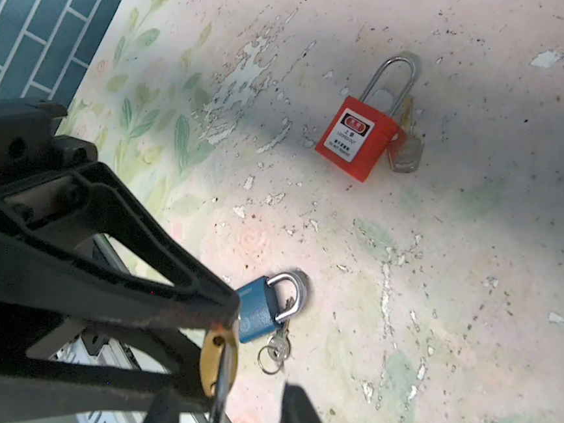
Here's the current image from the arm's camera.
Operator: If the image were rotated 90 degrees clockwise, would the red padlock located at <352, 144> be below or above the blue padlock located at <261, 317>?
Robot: below
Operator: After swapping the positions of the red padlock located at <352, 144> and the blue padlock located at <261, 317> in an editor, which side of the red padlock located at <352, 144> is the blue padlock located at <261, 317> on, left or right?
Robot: right
